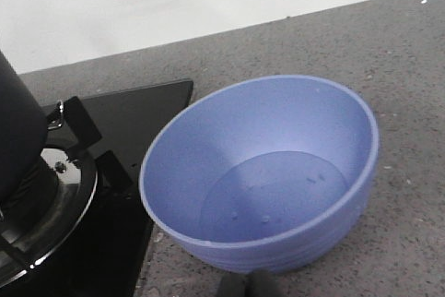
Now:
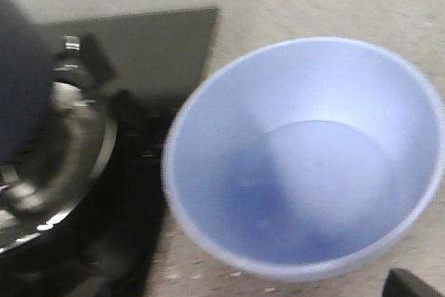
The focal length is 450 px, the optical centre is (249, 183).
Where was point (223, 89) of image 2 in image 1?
[193, 124]
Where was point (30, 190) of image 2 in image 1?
[15, 236]
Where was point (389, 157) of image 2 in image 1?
[343, 172]
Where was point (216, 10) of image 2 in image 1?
[189, 83]
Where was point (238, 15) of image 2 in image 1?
[208, 85]
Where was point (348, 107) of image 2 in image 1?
[304, 135]
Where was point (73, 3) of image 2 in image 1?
[62, 90]
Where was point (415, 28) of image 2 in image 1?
[358, 80]
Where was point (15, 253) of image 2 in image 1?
out of view
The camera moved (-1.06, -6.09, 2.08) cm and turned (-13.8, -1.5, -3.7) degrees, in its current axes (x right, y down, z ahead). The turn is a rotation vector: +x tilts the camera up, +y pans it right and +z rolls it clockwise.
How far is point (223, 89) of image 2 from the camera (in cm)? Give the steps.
Match in image 1: (193, 124)
Lens distortion: small
Without the rotation = (193, 124) rotated by (13.8, 1.5, 3.7) degrees = (210, 5)
Parallax in y = 5 − 89 = -84 px
Pixels from centre = 5 − 183 = -178 px
Depth = (focal length × move down − pixels from centre × move ahead) ÷ parallax = (450 × (-6.09) − (-178) × 2.08) ÷ (-84) = (-2740.5 − (-370.24)) ÷ (-84) = -2370.26 ÷ (-84) = 28.2 cm
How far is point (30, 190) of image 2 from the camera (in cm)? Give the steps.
Match in image 1: (15, 236)
Lens distortion: small
Without the rotation = (15, 236) rotated by (13.8, 1.5, 3.7) degrees = (29, 112)
Parallax in y = 112 − 190 = -78 px
Pixels from centre = 112 − 183 = -71 px
Depth = (focal length × move down − pixels from centre × move ahead) ÷ parallax = (450 × (-6.09) − (-71) × 2.08) ÷ (-78) = (-2740.5 − (-147.68)) ÷ (-78) = -2592.82 ÷ (-78) = 33.2 cm
